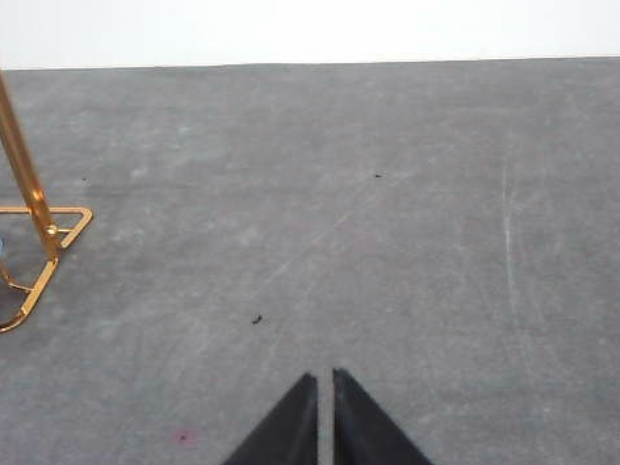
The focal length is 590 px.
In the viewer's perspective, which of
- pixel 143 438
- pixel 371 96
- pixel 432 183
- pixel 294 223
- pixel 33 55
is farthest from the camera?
pixel 33 55

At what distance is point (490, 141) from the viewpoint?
0.491 m

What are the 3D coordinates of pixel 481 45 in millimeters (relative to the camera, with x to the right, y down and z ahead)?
(188, -205, 657)

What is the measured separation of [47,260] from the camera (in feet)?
1.174

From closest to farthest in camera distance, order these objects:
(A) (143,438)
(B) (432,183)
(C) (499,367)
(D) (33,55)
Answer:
(A) (143,438) → (C) (499,367) → (B) (432,183) → (D) (33,55)

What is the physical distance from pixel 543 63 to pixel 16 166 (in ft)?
1.813

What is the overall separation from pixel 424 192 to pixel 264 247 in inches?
5.00

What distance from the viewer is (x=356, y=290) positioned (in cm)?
32.9

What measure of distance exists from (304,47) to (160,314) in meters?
0.442

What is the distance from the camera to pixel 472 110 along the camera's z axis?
21.56 inches

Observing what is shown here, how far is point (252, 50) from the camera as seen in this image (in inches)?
26.81

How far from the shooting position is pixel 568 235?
1.203 feet

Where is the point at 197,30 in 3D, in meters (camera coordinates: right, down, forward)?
(-0.125, -0.224, 0.675)

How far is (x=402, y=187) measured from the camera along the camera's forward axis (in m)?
0.430

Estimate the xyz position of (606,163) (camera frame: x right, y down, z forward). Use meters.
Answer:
(0.223, -0.052, 0.447)

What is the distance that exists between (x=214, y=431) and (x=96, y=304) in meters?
0.118

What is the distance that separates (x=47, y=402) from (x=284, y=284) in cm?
13.2

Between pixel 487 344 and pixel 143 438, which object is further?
pixel 487 344

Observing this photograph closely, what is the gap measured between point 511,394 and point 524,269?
0.099 metres

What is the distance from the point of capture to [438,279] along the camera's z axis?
1.101 ft

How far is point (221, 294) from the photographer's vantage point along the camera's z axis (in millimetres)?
332

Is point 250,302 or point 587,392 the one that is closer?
point 587,392

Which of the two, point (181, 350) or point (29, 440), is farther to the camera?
point (181, 350)
